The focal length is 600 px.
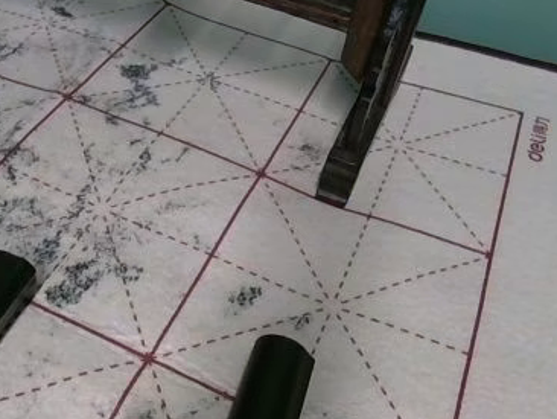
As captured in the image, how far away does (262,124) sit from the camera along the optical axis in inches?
11.26

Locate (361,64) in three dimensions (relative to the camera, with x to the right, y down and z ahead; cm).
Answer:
(3.3, -5.9, 25.9)

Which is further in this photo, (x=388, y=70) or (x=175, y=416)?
(x=388, y=70)

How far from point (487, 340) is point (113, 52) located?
223 millimetres

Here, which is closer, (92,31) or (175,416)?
(175,416)

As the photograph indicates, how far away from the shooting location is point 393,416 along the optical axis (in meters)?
0.195

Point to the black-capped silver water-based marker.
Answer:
(256, 415)

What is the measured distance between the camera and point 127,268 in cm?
22.1

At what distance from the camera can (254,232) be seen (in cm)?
24.1

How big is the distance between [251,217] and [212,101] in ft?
0.246

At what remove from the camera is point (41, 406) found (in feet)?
0.595

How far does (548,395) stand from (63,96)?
9.31 inches

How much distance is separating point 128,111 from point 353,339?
5.83 inches

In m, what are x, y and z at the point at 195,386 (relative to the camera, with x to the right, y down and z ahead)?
(-0.027, 0.059, 0.194)

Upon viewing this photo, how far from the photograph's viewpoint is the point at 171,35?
325mm

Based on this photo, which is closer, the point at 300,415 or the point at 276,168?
the point at 300,415

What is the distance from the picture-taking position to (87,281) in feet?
0.706

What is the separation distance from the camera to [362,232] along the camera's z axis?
249mm
